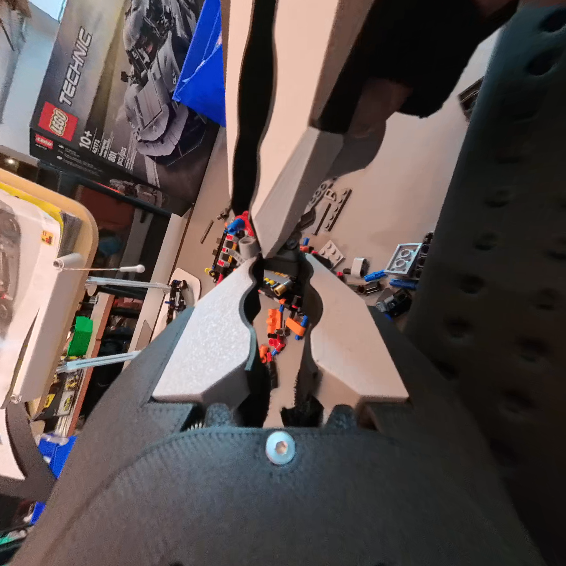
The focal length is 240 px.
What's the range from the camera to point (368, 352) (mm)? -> 75 mm
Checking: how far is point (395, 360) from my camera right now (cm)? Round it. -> 7 cm
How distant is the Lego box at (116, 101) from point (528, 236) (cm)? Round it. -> 58 cm
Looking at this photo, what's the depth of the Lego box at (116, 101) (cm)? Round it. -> 41 cm
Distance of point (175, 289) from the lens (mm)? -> 421 mm
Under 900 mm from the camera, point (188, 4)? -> Yes
